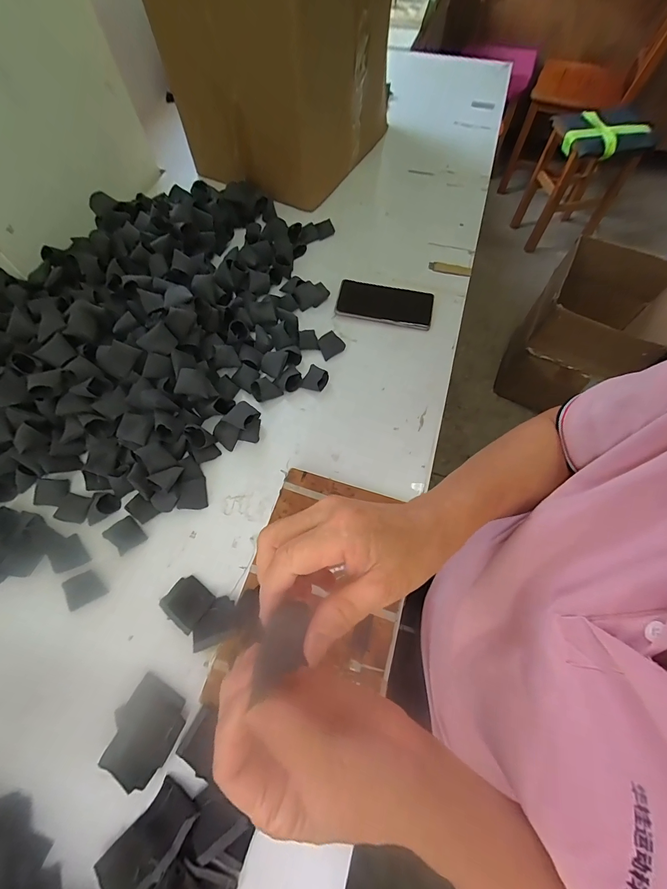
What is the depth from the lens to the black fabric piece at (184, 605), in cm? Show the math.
Edge pixels: (204, 584), (171, 620)
Actual size across the view: about 5.7 cm
Size in pixels = sqrt((204 - 171)^2 + (620 - 584)^2) = 49 px
Focal length: about 350 px
Distance from the camera = focal length * actual size / size in pixels = 350 * 5.7 / 49 = 40.7 cm
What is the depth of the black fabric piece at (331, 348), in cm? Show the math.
Edge pixels: (321, 353), (343, 341)
Actual size across the view: about 4.1 cm
Size in pixels = sqrt((343 - 321)^2 + (353 - 341)^2) = 25 px
Distance from the camera = focal length * actual size / size in pixels = 350 * 4.1 / 25 = 57.4 cm
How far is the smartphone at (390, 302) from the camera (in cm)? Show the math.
Edge pixels: (338, 296), (432, 312)
Actual size across the view: about 16.3 cm
Size in pixels = sqrt((432 - 338)^2 + (312 - 296)^2) = 95 px
Distance from the camera = focal length * actual size / size in pixels = 350 * 16.3 / 95 = 60.1 cm
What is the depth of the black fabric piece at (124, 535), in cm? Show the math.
Edge pixels: (111, 544), (140, 525)
Actual size across the view: about 4.3 cm
Size in pixels = sqrt((140 - 111)^2 + (544 - 525)^2) = 35 px
Distance from the camera = focal length * actual size / size in pixels = 350 * 4.3 / 35 = 43.0 cm
